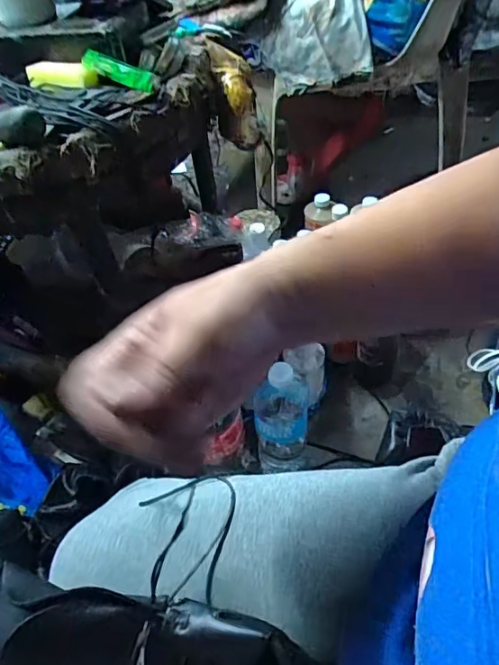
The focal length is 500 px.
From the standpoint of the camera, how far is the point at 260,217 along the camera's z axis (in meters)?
1.096

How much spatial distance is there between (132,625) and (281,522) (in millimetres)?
106

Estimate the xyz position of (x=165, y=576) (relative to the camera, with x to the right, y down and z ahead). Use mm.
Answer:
(-54, 157, 324)

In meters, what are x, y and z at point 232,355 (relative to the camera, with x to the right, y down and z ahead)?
(-0.008, 0.011, 0.251)

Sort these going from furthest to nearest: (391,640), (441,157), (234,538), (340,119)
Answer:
(340,119)
(441,157)
(234,538)
(391,640)

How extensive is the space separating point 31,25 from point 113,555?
0.512 metres

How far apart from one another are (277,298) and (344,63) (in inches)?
28.78

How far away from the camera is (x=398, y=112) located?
4.530 ft

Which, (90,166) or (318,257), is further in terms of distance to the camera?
(90,166)

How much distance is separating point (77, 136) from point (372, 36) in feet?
1.948

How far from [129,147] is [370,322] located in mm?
291

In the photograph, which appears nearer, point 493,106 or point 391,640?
point 391,640

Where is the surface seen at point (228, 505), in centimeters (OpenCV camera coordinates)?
(-1.5, 12.1, 35.0)

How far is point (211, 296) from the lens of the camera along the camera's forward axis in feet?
0.811

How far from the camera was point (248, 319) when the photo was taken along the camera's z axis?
0.246 meters

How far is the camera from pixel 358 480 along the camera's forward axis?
1.172 ft

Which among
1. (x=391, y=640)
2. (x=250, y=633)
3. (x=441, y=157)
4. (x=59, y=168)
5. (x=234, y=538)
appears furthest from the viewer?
(x=441, y=157)

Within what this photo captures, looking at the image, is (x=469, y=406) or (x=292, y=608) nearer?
(x=292, y=608)

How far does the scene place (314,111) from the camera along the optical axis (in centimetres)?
128.6

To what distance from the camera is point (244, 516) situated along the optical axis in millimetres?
335

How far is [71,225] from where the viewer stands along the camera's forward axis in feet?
1.562

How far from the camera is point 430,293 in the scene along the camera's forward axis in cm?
30.2

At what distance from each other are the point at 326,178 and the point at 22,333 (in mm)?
840
